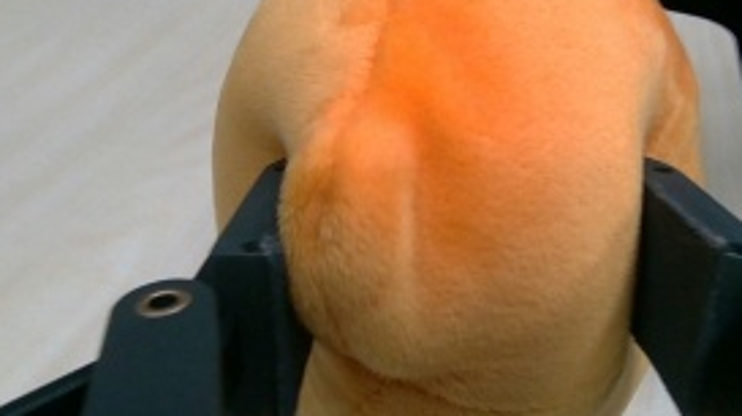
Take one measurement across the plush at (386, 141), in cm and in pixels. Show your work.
Actual span ~ 7.8 cm
Opposite edges: (245, 31), (627, 329)
Apparent span = sqrt((627 - 245)**2 + (329 - 31)**2) = 484 px
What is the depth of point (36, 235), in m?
0.211
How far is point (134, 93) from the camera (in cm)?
28.1
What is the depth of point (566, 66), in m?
0.083
